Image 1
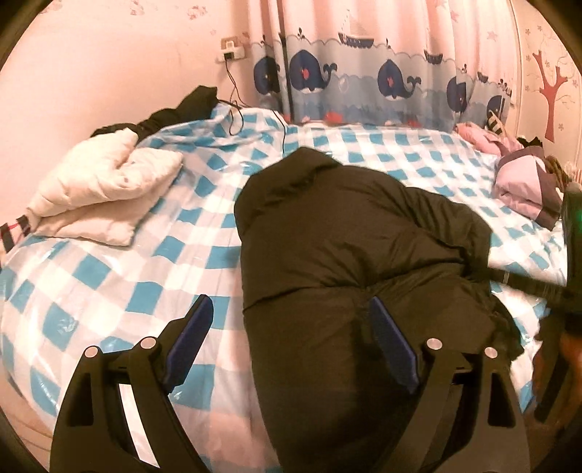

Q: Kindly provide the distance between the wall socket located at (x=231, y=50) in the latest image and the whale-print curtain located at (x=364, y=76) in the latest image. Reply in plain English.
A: Straight line: 69.4 cm.
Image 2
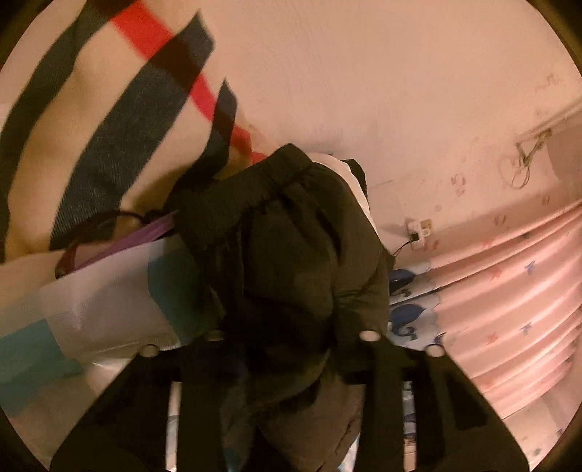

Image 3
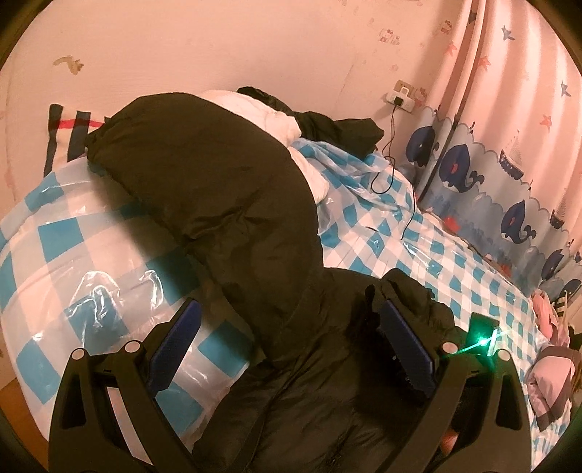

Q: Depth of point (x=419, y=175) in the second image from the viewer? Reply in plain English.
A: Its depth is about 102.8 cm.
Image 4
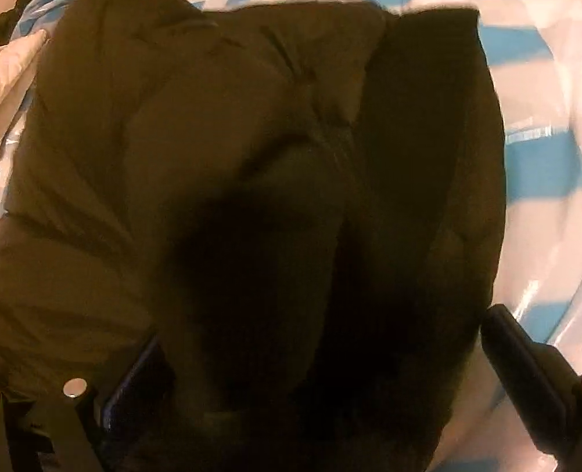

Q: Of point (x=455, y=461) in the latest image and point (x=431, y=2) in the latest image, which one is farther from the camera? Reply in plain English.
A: Point (x=431, y=2) in the latest image, by depth.
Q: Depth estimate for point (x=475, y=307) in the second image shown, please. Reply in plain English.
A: Roughly 87.7 cm.
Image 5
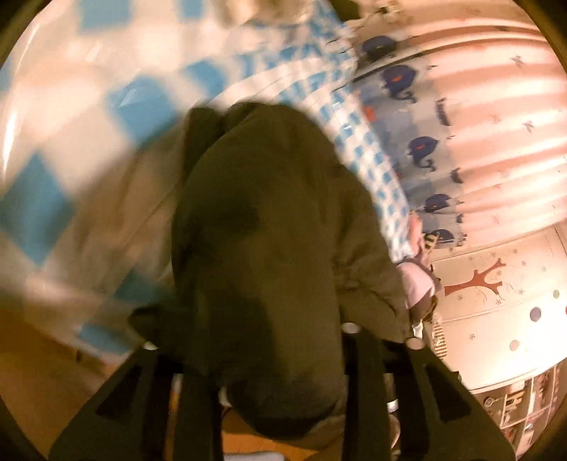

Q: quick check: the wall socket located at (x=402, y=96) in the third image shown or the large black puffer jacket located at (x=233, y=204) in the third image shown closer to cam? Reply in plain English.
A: Closer: the large black puffer jacket
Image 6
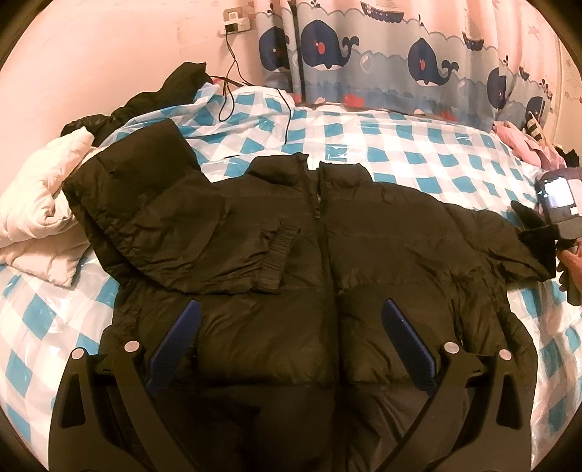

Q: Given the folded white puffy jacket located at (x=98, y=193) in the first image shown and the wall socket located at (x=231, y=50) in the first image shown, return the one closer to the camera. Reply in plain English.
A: It's the folded white puffy jacket.
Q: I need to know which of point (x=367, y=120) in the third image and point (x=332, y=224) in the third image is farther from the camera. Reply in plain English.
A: Point (x=367, y=120) in the third image, by depth.
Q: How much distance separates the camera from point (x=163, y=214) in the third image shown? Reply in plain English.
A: That's 14.3 cm.
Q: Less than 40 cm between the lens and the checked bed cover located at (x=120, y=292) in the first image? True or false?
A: True
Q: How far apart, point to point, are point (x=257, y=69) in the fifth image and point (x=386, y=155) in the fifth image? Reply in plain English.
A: About 108.8 cm.
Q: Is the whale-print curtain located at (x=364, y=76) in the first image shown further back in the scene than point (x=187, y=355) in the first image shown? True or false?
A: True
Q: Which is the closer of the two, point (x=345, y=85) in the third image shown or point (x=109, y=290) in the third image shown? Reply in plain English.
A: Point (x=109, y=290) in the third image shown is nearer.
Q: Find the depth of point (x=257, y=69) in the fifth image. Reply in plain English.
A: About 28.9 cm.
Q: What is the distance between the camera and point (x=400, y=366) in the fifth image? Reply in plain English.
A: It's 6.4 cm away.
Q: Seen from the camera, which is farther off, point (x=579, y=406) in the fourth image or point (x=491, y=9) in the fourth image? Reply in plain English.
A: That's point (x=491, y=9) in the fourth image.
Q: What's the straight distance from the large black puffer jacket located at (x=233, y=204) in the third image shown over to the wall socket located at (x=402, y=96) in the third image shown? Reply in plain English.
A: It's about 112.9 cm.
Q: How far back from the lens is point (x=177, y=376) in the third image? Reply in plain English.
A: Depth: 18.3 cm.
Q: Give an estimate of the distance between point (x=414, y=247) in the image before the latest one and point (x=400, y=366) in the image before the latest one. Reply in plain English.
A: About 137.0 cm apart.
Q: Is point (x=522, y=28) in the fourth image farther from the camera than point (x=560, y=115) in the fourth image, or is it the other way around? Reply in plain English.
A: It's point (x=522, y=28) in the fourth image.
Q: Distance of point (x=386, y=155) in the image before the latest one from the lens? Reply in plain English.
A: It's roughly 113.4 cm from the lens.
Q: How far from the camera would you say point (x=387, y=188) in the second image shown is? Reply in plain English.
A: Point (x=387, y=188) in the second image shown sits about 107.3 cm away.
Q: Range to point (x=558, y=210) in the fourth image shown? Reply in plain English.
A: Point (x=558, y=210) in the fourth image shown sits about 14.7 cm away.
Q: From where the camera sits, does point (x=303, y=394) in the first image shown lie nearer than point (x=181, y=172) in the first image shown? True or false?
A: True
